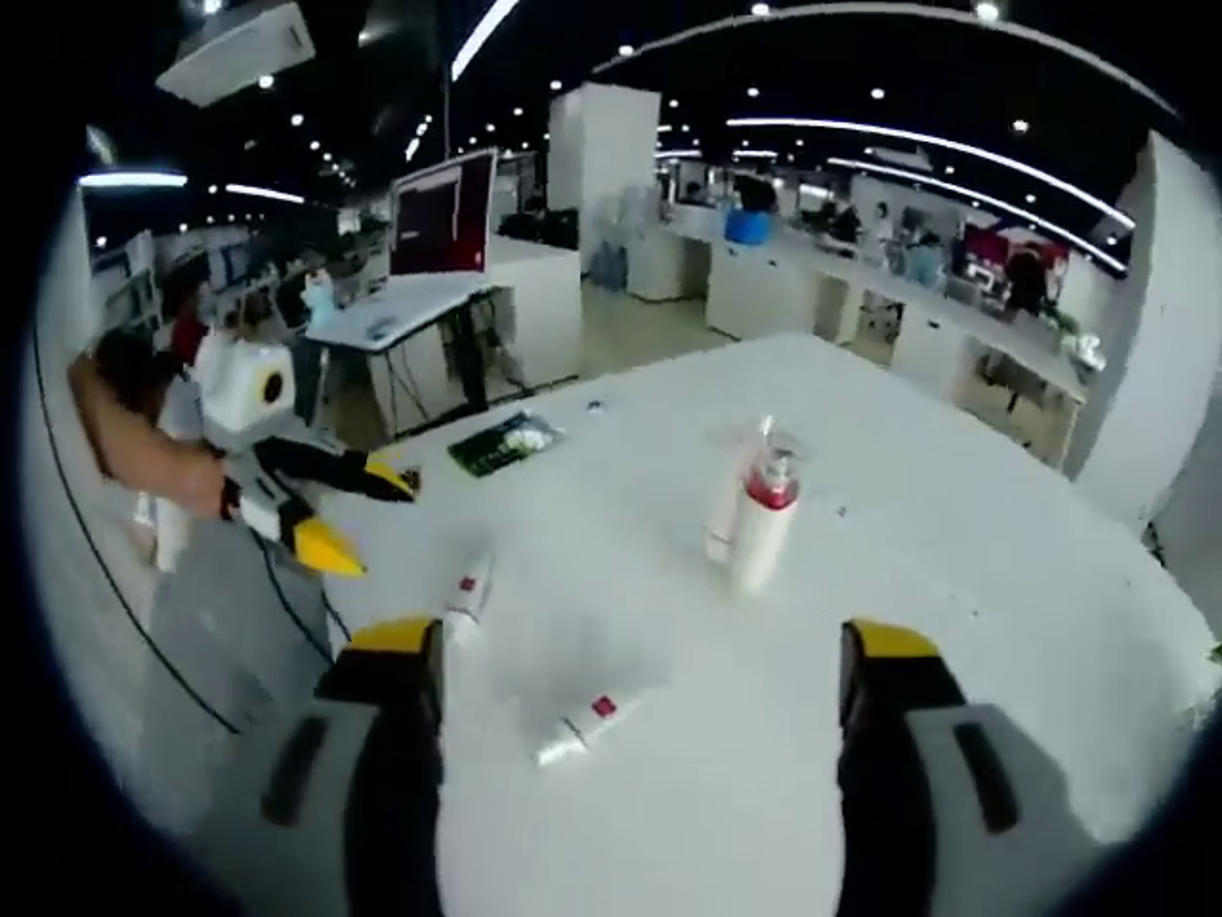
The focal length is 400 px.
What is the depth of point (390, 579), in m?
0.360
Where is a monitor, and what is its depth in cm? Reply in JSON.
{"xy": [443, 201], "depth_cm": 58.7}
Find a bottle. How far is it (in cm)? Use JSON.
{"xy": [770, 488], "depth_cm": 30.2}
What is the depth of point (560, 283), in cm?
201.5
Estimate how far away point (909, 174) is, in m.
3.399
